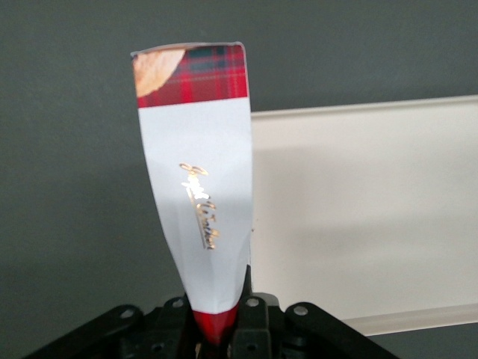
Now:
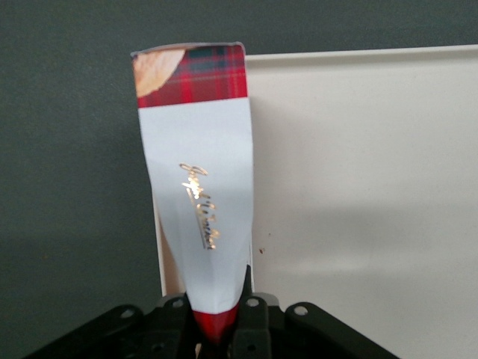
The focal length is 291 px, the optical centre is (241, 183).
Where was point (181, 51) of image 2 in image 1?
moved
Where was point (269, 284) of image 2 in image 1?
[252, 254]
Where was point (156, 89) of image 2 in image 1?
moved
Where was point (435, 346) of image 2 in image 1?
[352, 290]
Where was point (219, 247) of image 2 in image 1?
moved
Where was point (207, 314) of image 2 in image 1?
moved
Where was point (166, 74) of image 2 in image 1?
moved
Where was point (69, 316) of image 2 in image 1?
[133, 275]
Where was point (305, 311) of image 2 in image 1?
on the gripper
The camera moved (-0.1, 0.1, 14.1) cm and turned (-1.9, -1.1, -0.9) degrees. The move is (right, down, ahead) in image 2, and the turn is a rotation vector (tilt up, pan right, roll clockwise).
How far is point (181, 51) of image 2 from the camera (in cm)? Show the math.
Same point in image 1: it moved, so can't triangulate
Depth by eye: about 9.1 cm
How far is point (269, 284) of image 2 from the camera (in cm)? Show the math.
Same point in image 1: (252, 254)
Lens distortion: small
Without the rotation = (252, 254) rotated by (1.9, 1.1, 0.9) degrees = (256, 244)
Parallax in y = 244 - 284 = -40 px
Pixels from centre = 244 - 183 = 61 px
Depth = (focal length * move down - pixels from centre * move ahead) / parallax = (291 * 0.1 - 61 * 14.1) / (-40) = (29.1 - 860.1) / (-40) = -831 / (-40) = 20.8 cm
